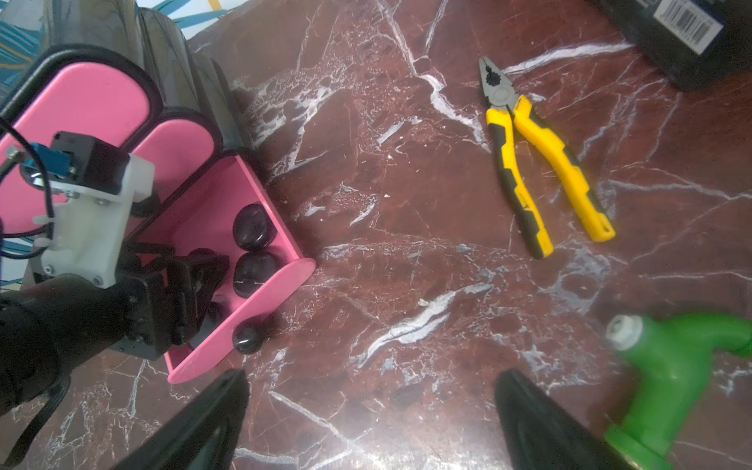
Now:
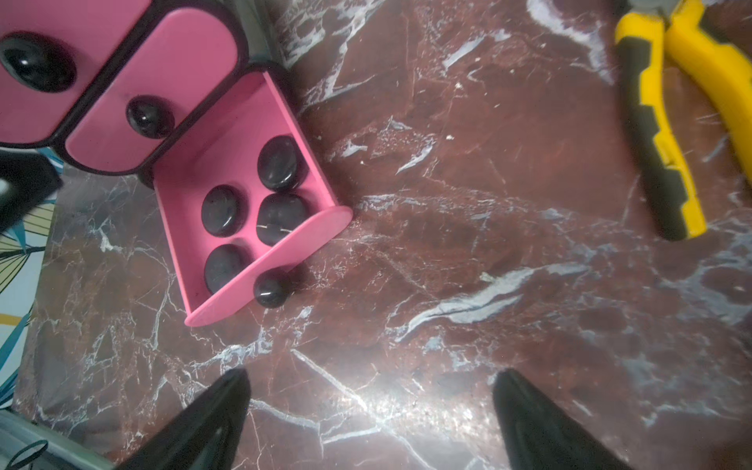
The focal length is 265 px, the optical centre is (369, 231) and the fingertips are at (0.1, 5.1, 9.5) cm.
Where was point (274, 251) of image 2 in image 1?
[250, 302]
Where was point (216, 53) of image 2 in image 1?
[196, 147]
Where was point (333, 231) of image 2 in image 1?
[300, 279]
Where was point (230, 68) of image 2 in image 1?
[208, 156]
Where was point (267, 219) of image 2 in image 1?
[242, 276]
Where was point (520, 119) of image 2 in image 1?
[434, 179]
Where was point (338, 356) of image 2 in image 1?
[311, 390]
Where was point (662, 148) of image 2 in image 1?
[520, 197]
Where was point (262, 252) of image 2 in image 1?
[239, 304]
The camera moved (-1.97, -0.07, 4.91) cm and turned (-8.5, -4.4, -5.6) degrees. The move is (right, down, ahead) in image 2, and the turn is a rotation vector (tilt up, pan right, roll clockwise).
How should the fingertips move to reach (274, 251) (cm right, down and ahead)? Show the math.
Match in image 1: (250, 302)
Lens distortion: small
With the camera's turn undone = (250, 302) rotated by (8.5, 4.4, 5.6) degrees = (272, 250)
Parallax in x = 272 − 274 = -2 px, too small to triangulate
Depth by eye ≈ 19.7 cm
Right of the camera = (x − centre x) × depth ÷ focal length = (274 − 369) × 19.7 ÷ 265 = -7.1 cm
Down from the camera = (y − centre y) × depth ÷ focal length = (251 − 231) × 19.7 ÷ 265 = 1.5 cm
Offset = (right, down, depth) − fingertips = (-7.1, 1.5, 19.7) − (0.1, 5.1, 9.5) = (-7.2, -3.6, 10.2) cm
Between the fingers? no
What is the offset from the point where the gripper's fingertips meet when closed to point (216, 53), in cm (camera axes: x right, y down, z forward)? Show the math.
Match in image 1: (196, 147)
Lens distortion: small, but non-square pixels can throw off triangulation
Depth by eye ≈ 20.4 cm
Right of the camera ≈ -11.8 cm
Down from the camera ≈ -12.8 cm
Offset = (right, down, depth) − fingertips = (-11.8, -12.8, 20.4) − (0.1, 5.1, 9.5) = (-11.9, -17.9, 10.9) cm
Between the fingers? no
